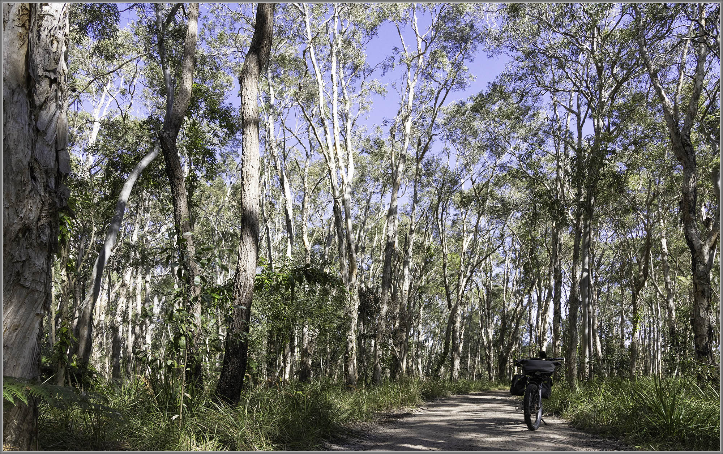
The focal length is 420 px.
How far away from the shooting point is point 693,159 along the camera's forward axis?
7113 millimetres

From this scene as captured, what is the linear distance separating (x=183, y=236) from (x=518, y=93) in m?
13.0

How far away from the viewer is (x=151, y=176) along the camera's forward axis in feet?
31.8

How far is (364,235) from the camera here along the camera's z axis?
22.5m

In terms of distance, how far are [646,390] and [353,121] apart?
599 inches

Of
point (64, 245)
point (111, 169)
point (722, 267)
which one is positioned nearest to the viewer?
point (722, 267)

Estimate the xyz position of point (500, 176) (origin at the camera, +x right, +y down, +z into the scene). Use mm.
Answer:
(6930, -2521, 21047)

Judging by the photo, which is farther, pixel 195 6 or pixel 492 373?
pixel 492 373

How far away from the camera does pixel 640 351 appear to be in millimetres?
27625

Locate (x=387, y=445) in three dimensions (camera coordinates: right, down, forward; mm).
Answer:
(315, 2619, 5055)

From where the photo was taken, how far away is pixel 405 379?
11.3 metres

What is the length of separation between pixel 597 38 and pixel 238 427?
12.6 meters

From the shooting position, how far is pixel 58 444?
3428 mm

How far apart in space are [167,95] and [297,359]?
1794cm

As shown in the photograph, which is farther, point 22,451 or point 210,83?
point 210,83

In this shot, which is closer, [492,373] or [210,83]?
[210,83]

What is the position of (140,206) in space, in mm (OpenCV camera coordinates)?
(-9632, -891, 18375)

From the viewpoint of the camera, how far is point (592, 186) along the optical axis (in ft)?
31.4

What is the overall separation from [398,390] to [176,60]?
379 inches

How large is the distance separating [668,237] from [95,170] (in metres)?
25.7

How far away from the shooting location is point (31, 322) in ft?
10.1

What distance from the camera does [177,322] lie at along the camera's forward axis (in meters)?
4.02

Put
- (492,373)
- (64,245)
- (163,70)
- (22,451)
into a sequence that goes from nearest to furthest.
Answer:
(22,451), (64,245), (163,70), (492,373)
